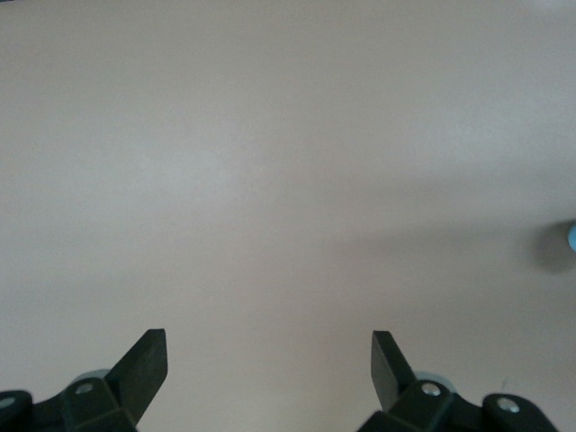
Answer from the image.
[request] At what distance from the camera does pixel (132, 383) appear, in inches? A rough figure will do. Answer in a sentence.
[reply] It's 5 inches away.
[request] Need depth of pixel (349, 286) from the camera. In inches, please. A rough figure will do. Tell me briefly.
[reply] Approximately 22 inches.
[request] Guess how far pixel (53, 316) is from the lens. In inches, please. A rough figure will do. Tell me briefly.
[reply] Around 23 inches.
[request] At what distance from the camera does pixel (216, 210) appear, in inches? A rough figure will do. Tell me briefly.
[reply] 22 inches from the camera.
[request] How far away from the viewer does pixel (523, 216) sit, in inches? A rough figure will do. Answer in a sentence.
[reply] It's roughly 21 inches from the lens.
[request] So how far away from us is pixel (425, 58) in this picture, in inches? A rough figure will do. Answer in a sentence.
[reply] The depth is 20 inches.
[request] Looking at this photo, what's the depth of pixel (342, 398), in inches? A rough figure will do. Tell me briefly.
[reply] Roughly 23 inches from the viewpoint.
